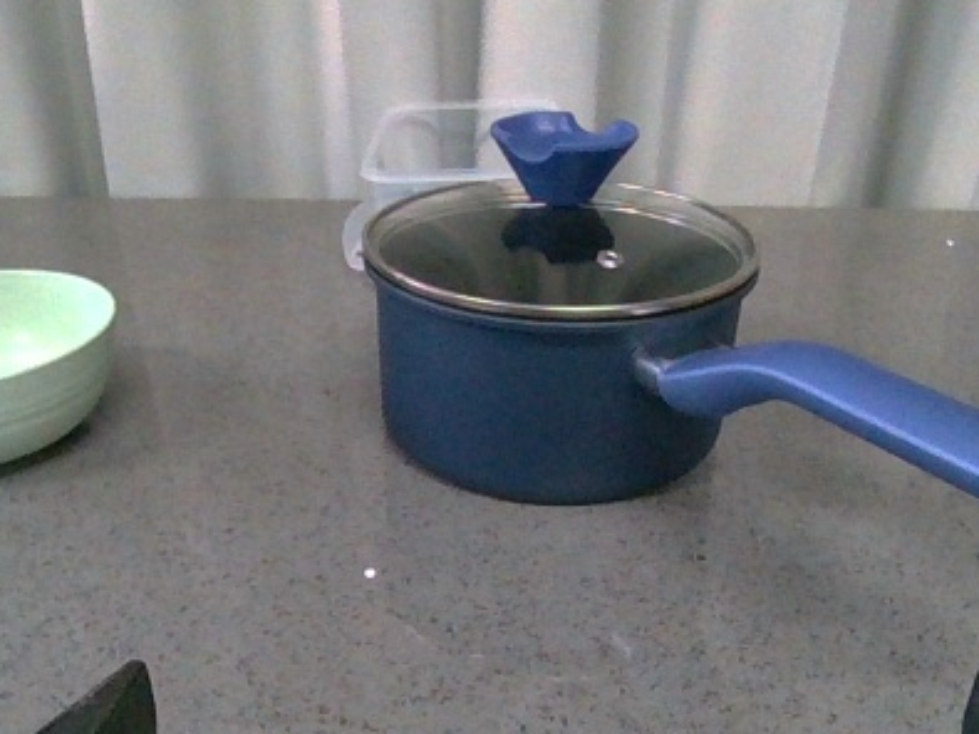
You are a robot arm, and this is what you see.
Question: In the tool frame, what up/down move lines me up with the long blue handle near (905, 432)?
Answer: 61 millimetres down

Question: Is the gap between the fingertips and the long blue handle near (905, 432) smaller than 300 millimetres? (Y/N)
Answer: Y

